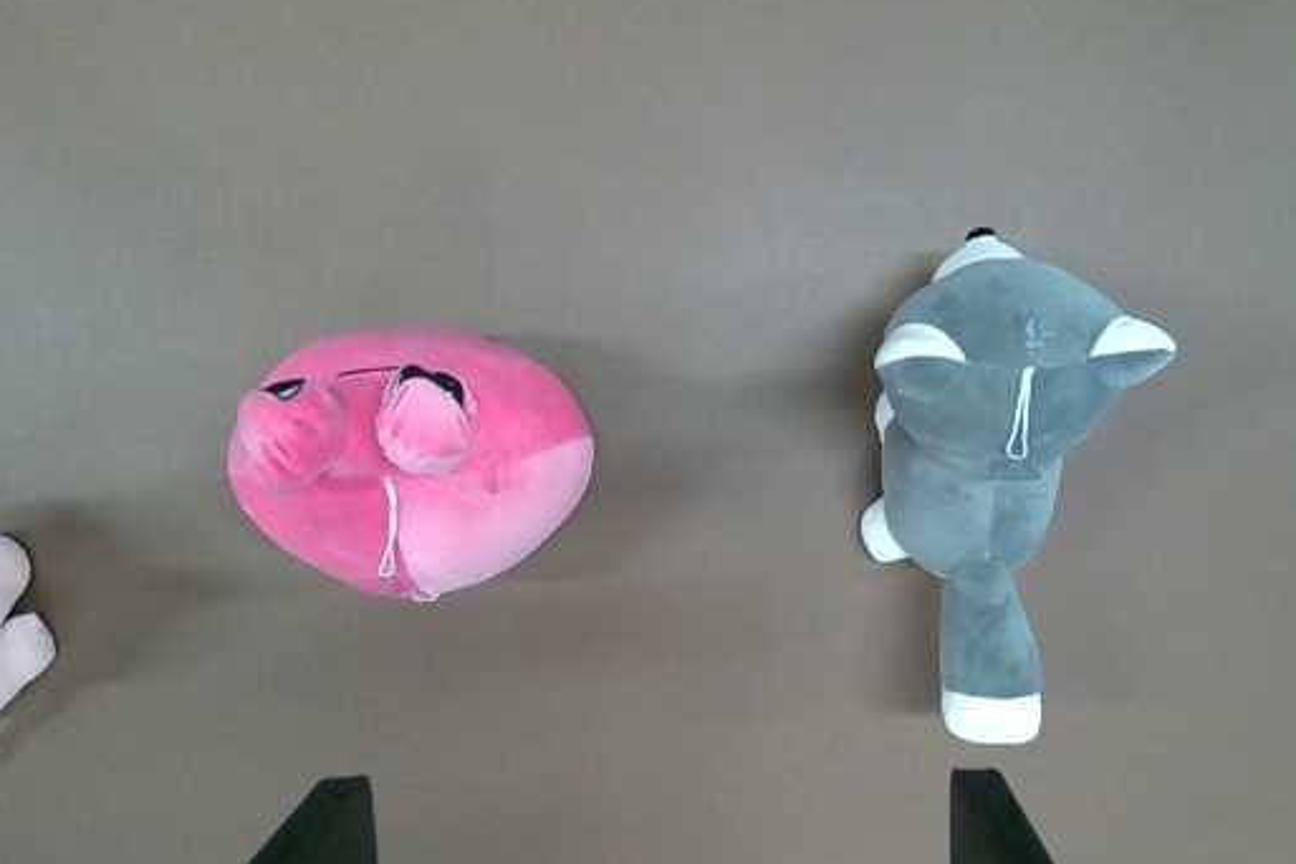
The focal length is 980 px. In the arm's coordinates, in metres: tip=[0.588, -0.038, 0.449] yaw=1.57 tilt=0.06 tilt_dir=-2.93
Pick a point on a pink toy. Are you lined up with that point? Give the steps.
Pink toy: pixel (410, 461)
Spot straight below the gripper: (713, 483)
Gap right in the picture ≈ -0.129 m
Gap up in the picture ≈ 0.033 m
Picture right, in the arm's axes = (cos(yaw), sin(yaw)) = (cos(1.57), sin(1.57)) = (0.001, 1.000)
Picture up, in the arm's axes = (-sin(yaw), cos(yaw)) = (-1.000, 0.001)
Move = gap right × picture right + gap up × picture up = -0.129 × (0.001, 1.000) + 0.033 × (-1.000, 0.001) = (-0.033, -0.129) m
New position = tip + move = (0.588, -0.038) + (-0.033, -0.129) = (0.555, -0.167) m
Length of the move = √((-0.033)² + (-0.129)²) = 0.133 m
Lined up (within 0.02 m)? 0.133 ≥ 0.02, so no
